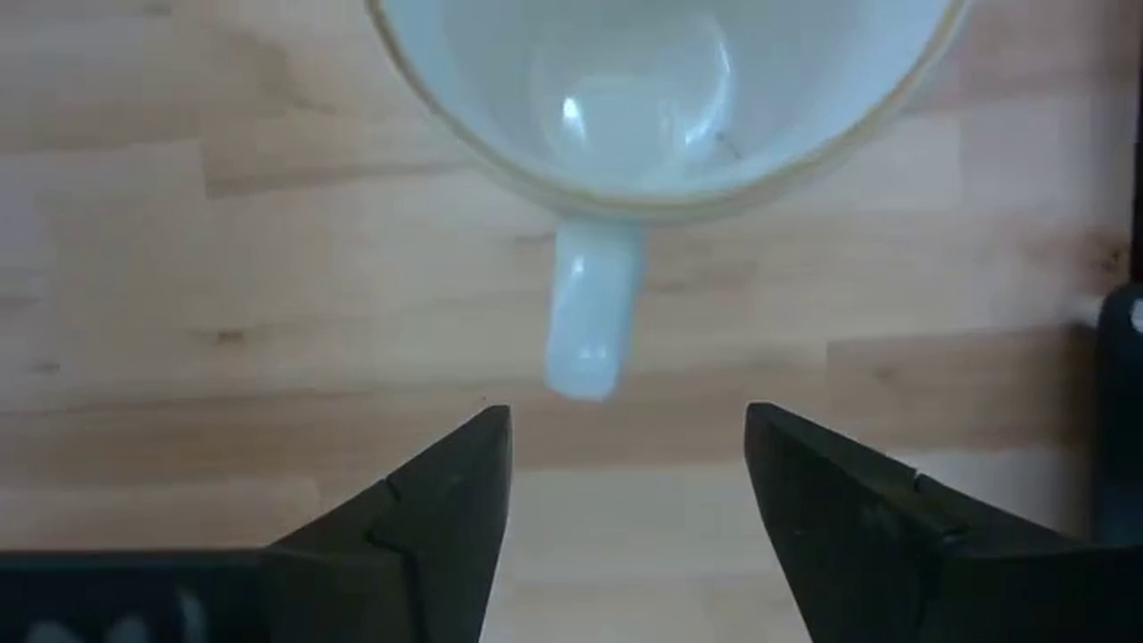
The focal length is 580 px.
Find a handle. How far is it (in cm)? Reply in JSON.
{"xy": [597, 243], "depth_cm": 10.2}
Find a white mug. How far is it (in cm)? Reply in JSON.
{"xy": [649, 109], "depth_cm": 19.7}
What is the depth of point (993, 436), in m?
0.205
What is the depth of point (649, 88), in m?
0.197
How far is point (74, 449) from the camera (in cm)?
22.9
